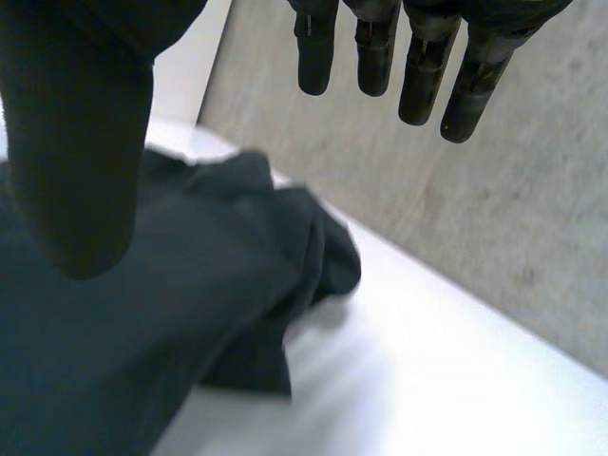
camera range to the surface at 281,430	13.0in
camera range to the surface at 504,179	22.1in
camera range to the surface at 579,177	20.1in
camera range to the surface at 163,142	29.6in
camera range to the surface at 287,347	15.8in
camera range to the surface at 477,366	18.3in
